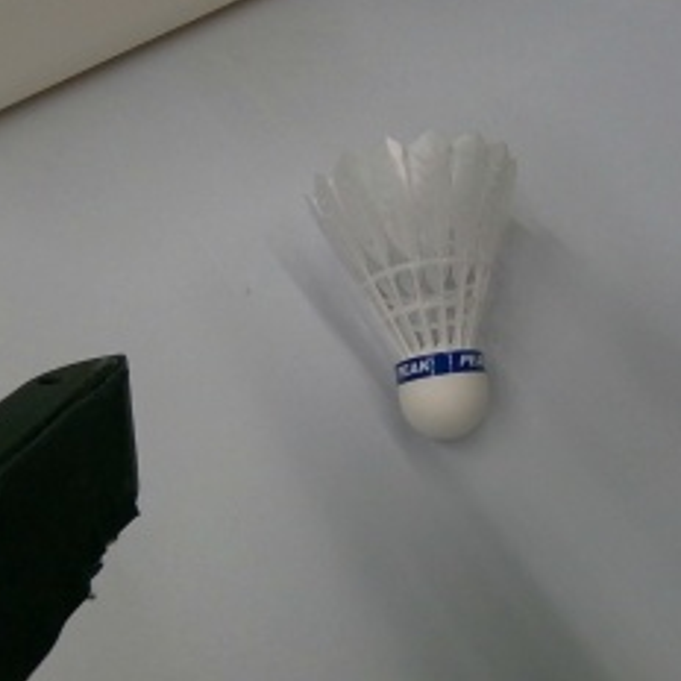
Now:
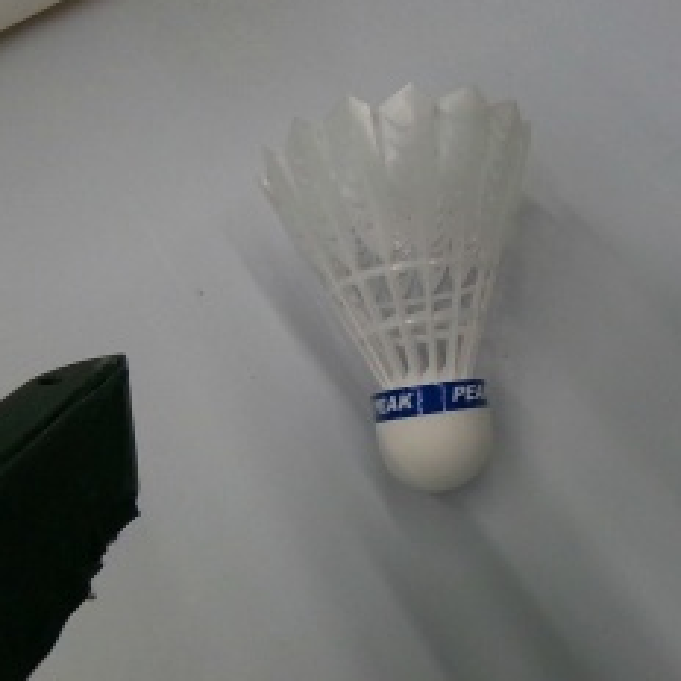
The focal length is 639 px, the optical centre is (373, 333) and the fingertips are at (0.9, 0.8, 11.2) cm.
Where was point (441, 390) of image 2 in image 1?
[448, 357]
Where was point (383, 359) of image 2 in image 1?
[405, 336]
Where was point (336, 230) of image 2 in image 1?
[372, 236]
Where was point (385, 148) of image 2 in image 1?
[412, 175]
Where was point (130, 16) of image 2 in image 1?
[182, 66]
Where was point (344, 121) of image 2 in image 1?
[382, 155]
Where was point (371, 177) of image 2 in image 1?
[400, 197]
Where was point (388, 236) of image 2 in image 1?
[413, 240]
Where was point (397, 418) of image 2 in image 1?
[415, 379]
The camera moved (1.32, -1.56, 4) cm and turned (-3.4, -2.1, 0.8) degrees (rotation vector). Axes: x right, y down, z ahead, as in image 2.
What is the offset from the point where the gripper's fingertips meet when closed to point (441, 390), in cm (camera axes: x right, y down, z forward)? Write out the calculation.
In image 1: (448, 357)
Lens distortion: small
With the camera's turn undone = (448, 357) rotated by (3.4, 2.1, -0.8) degrees = (472, 318)
Parallax in y = 318 - 390 = -72 px
Pixels from centre = 318 - 333 = -15 px
Depth = (focal length * move down - pixels from centre * move ahead) / parallax = (639 * (-1.56) - (-15) * 4) / (-72) = (-996.84 - (-60)) / (-72) = -936.84 / (-72) = 13.0 cm
Right of the camera = (x - centre x) * depth / focal length = (441 - 373) * 13.0 / 639 = 1.4 cm
Down from the camera = (y - centre y) * depth / focal length = (390 - 333) * 13.0 / 639 = 1.2 cm
Offset = (right, down, depth) - fingertips = (1.4, 1.2, 13.0) - (0.9, 0.8, 11.2) = (0.5, 0.4, 1.8) cm
Between the fingers? no
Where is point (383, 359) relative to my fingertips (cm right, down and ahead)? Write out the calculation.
In image 1: (405, 336)
Lens distortion: small
With the camera's turn undone = (405, 336) rotated by (3.4, 2.1, -0.8) degrees = (428, 297)
Parallax in y = 297 - 359 = -62 px
Pixels from centre = 297 - 333 = -36 px
Depth = (focal length * move down - pixels from centre * move ahead) / parallax = (639 * (-1.56) - (-36) * 4) / (-62) = (-996.84 - (-144)) / (-62) = -852.84 / (-62) = 13.8 cm
Right of the camera = (x - centre x) * depth / focal length = (383 - 373) * 13.8 / 639 = 0.2 cm
Down from the camera = (y - centre y) * depth / focal length = (359 - 333) * 13.8 / 639 = 0.6 cm
Offset = (right, down, depth) - fingertips = (0.2, 0.6, 13.8) - (0.9, 0.8, 11.2) = (-0.7, -0.2, 2.6) cm
Between the fingers? no
